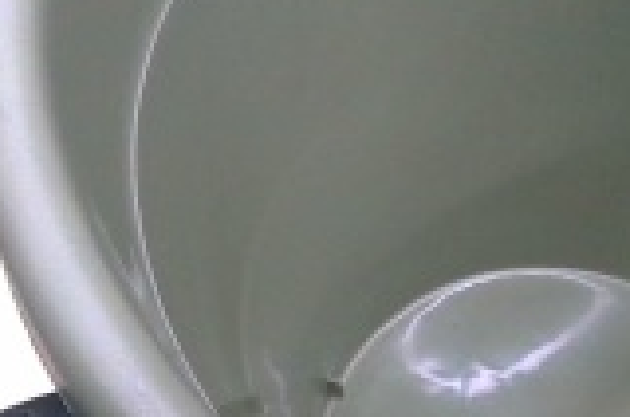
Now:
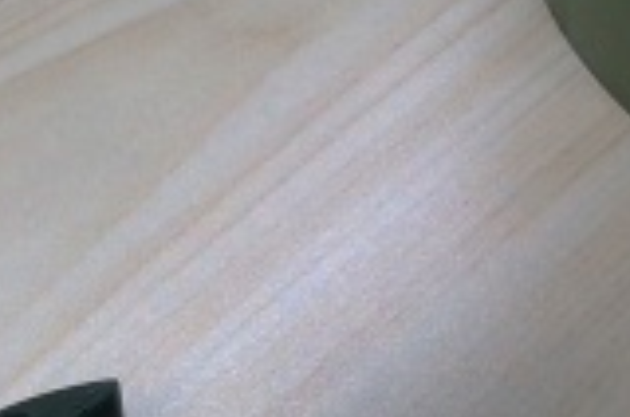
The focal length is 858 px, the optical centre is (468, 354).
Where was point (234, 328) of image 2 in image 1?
out of view
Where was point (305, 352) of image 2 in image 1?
out of view
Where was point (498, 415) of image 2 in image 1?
out of view
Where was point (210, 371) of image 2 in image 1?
out of view
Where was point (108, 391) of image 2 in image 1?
out of view
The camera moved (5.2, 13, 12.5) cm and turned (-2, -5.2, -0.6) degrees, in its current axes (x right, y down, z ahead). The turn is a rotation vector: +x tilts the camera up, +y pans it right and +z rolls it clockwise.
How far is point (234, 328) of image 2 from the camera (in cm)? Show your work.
In image 1: out of view, so can't triangulate
Depth by eye ≈ 11.1 cm
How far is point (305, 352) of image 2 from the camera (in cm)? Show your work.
In image 1: out of view, so can't triangulate
Depth by eye ≈ 11.0 cm
